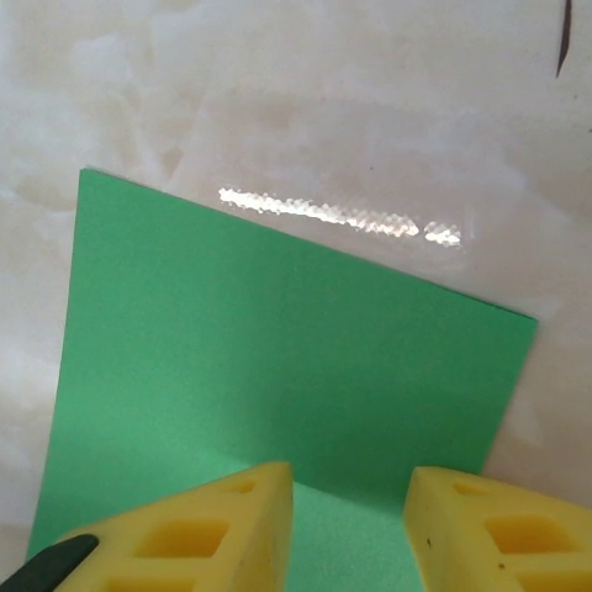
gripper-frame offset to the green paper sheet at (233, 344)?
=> Left 25mm; up 22mm; forward 15mm.
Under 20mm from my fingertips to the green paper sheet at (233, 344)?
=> No.
